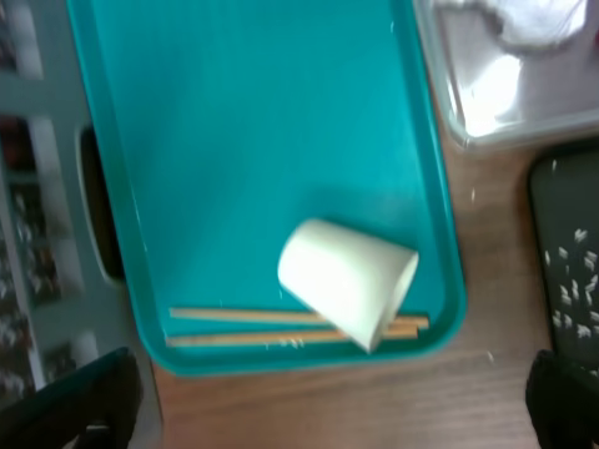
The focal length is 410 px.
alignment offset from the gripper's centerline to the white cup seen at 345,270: right by 7 millimetres, then down by 68 millimetres
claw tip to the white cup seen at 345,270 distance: 173 millimetres
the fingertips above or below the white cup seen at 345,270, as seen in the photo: below
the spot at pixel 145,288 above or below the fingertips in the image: above
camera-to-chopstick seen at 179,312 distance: 385 millimetres
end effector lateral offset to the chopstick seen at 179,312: left by 148 millimetres
